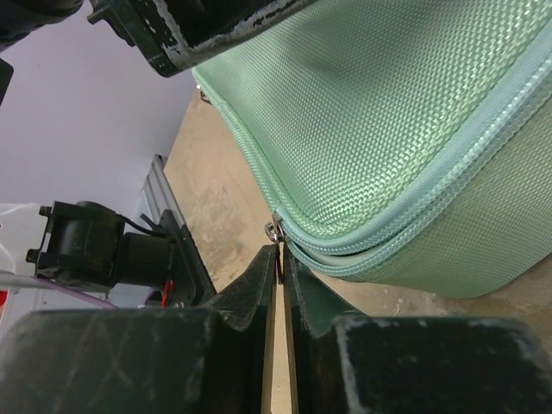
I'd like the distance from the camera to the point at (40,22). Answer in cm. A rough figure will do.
It's roughly 11 cm from the lens.

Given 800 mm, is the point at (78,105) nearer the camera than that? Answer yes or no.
yes

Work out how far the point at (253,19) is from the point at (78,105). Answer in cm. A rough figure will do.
~61 cm

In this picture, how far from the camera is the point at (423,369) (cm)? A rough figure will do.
Roughly 3 cm.

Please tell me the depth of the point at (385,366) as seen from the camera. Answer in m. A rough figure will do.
About 0.03 m from the camera.

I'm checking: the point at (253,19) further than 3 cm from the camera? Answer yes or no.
yes

